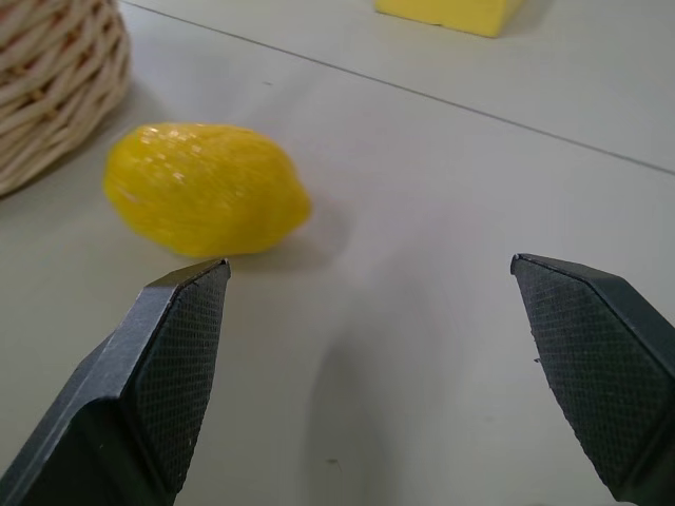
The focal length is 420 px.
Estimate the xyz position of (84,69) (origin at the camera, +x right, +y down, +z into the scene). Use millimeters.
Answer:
(-114, -85, 191)

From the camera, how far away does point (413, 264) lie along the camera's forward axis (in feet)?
0.521

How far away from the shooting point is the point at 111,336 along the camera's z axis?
2.54 inches

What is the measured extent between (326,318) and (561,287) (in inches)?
3.18

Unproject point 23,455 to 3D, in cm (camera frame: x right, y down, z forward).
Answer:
(-3.9, 2.5, 5.1)

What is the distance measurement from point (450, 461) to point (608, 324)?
0.067 m

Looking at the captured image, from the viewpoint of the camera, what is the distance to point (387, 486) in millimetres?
112

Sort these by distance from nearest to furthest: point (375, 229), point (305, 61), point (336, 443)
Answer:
point (336, 443) → point (375, 229) → point (305, 61)

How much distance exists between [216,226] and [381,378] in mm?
75

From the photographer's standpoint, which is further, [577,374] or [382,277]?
[382,277]

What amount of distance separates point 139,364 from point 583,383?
7.5 cm

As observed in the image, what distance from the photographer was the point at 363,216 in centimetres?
17.5

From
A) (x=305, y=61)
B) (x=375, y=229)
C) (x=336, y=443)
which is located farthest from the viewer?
(x=305, y=61)

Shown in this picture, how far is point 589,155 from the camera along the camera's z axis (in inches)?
7.95

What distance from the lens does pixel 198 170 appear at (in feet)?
0.456

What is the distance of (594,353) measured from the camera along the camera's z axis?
0.071 m

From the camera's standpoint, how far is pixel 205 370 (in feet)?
0.267

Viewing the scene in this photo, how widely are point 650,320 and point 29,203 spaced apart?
230mm

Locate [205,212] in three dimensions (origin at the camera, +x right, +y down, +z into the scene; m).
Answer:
(-0.043, -0.014, 0.142)

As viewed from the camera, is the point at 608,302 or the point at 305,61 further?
the point at 305,61

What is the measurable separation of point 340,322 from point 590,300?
8.5 cm

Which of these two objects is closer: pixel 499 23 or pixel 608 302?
pixel 608 302

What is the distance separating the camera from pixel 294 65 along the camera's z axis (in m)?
0.265
